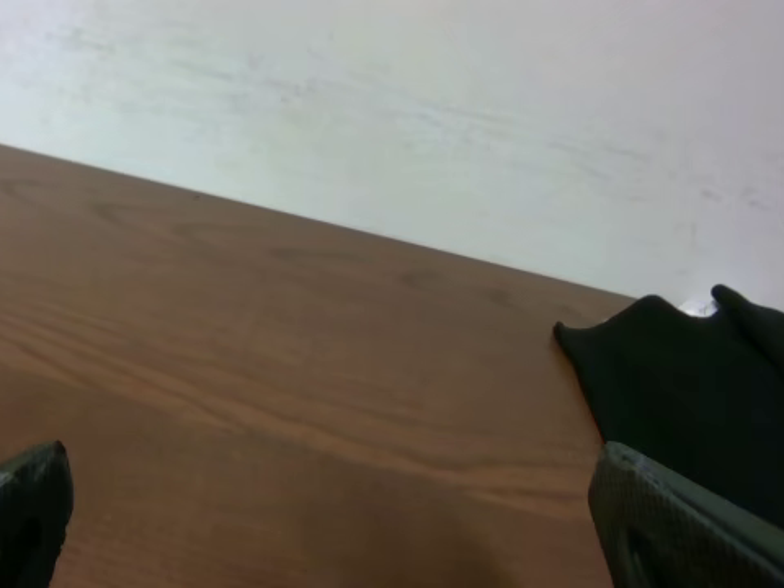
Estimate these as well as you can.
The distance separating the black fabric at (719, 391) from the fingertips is 0.41 m.
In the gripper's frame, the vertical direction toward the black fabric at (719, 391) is down.
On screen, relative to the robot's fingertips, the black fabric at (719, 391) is higher.
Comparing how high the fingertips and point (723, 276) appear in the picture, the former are lower.
